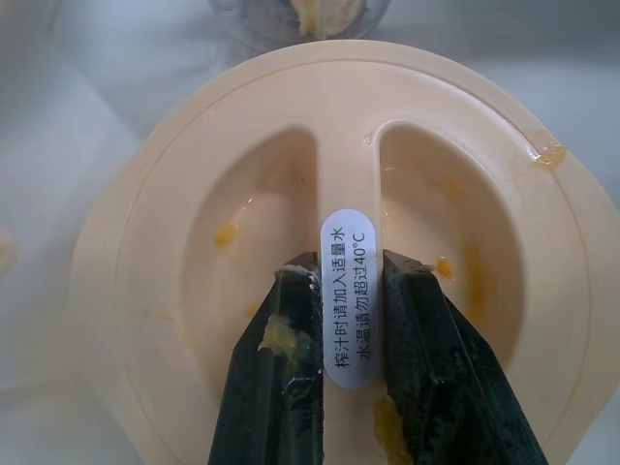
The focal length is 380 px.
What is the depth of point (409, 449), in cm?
7.0
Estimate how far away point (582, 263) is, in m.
0.101
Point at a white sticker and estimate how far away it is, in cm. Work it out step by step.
Position in the image: (350, 295)
Endpoints: (347, 209), (354, 388)
Apparent size = sqrt((354 - 347)**2 + (388 - 209)**2) = 179 px
Physical size ~ 4.3 cm
Depth = focal length * physical size / apparent size = 380 * 4.3 / 179 = 9.1 cm
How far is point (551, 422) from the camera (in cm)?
9.1
